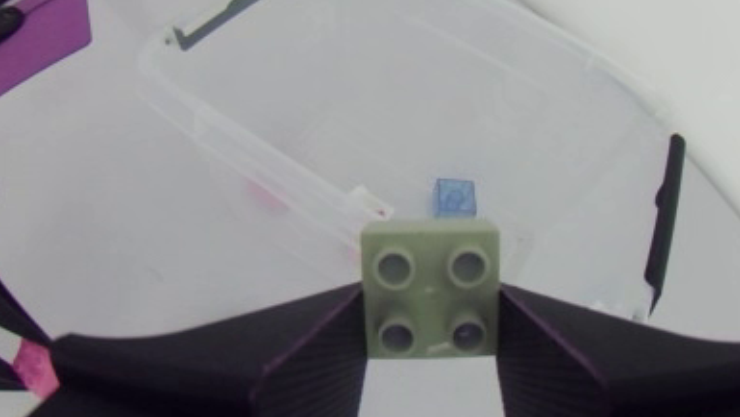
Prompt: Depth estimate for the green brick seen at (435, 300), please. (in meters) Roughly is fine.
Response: 0.10

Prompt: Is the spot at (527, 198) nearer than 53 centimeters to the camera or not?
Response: Yes

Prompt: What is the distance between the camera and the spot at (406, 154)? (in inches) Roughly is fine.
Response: 16

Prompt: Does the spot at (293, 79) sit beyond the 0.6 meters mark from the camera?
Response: No

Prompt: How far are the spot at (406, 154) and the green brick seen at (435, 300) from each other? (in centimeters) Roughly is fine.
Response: 31

